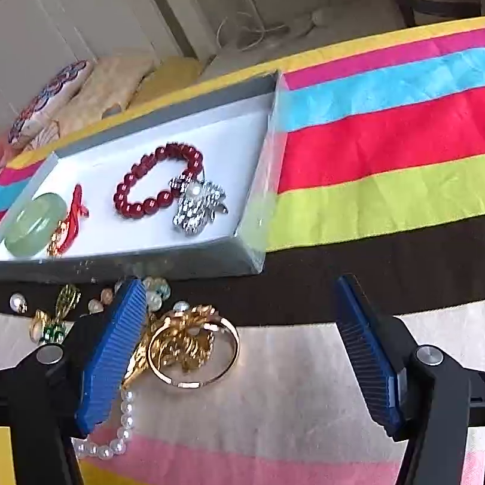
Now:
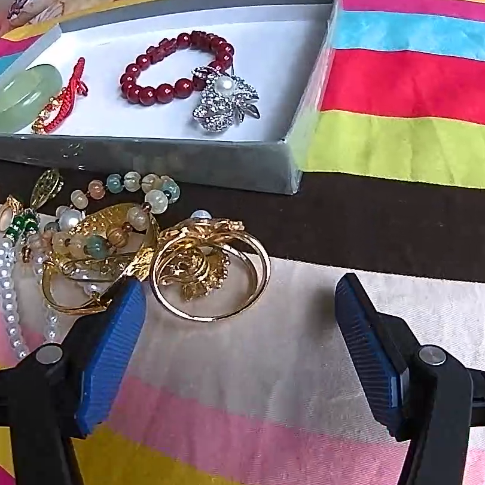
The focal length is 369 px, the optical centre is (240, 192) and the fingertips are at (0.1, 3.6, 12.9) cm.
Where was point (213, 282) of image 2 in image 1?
[203, 355]
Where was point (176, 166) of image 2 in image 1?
[166, 268]
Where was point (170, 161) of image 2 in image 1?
[161, 264]
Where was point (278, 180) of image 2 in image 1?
[243, 265]
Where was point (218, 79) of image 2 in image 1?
[189, 187]
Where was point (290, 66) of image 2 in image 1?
[248, 159]
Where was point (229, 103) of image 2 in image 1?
[200, 206]
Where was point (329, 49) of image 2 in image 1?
[276, 136]
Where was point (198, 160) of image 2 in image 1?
[182, 260]
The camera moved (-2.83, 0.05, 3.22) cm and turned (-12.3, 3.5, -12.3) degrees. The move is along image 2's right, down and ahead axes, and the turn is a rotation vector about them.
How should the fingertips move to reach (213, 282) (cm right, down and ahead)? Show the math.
Same point in image 1: (203, 355)
Lens distortion: too large to triangulate
Estimated depth ≈ 13.2 cm
Right of the camera = (x − centre x) × depth ÷ focal length = (213 − 240) × 13.2 ÷ 369 = -1.0 cm
Down from the camera = (y − centre y) × depth ÷ focal length = (282 − 192) × 13.2 ÷ 369 = 3.2 cm
From the fingertips = (right, down, depth) − fingertips = (-1.0, 3.2, 13.2) − (0.1, 3.6, 12.9) = (-1.1, -0.4, 0.3) cm
Between the fingers? yes
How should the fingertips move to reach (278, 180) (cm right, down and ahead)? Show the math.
Same point in image 1: (243, 265)
Lens distortion: small
With the camera's turn undone = (243, 265) rotated by (12.3, -3.5, 12.3) degrees = (214, 182)
Shift in x = 214 − 278 = -64 px
Pixels from centre = 214 − 240 = -26 px
Depth = (focal length × move right − pixels from centre × move ahead) ÷ shift = (369 × (-2.83) − (-26) × 3.22) ÷ (-64) = (-1044.27 − (-83.72)) ÷ (-64) = -960.55 ÷ (-64) = 15.0 cm
Right of the camera = (x − centre x) × depth ÷ focal length = (278 − 240) × 15.0 ÷ 369 = 1.5 cm
Down from the camera = (y − centre y) × depth ÷ focal length = (180 − 192) × 15.0 ÷ 369 = -0.5 cm
From the fingertips = (right, down, depth) − fingertips = (1.5, -0.5, 15.0) − (0.1, 3.6, 12.9) = (1.4, -4.1, 2.1) cm
Between the fingers? no
